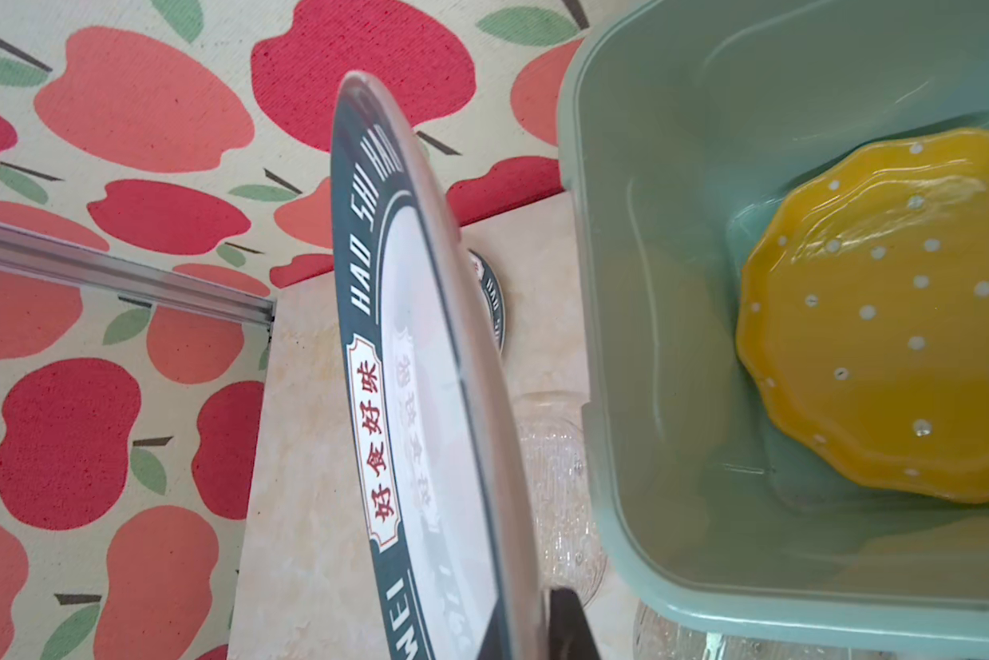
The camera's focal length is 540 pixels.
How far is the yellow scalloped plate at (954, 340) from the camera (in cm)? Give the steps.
Physical size ≈ 18.9 cm
Edges: (925, 137), (985, 501)
Apparent size = √((985 - 925)² + (501 - 137)²) = 369 px
Distance from the camera = focal length · physical size / apparent size = 540 · 18.9 / 369 = 27.7 cm
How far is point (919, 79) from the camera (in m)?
0.287
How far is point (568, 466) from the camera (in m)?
0.442
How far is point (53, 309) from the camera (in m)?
0.647
